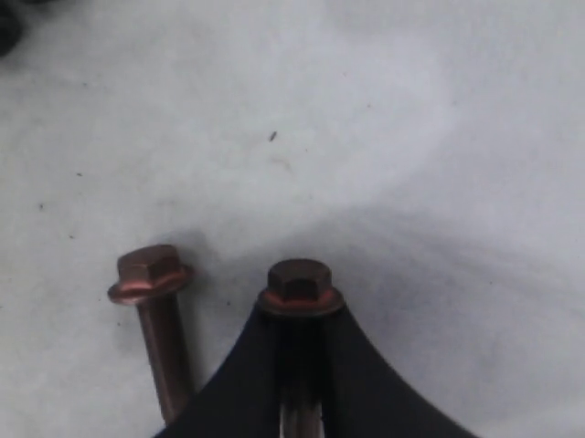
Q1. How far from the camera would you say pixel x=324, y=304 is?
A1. 10.2 cm.

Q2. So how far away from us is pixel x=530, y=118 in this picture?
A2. 10.8 cm.

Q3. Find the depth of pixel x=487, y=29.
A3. 10.4 cm.

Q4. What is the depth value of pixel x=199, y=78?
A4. 10.4 cm.

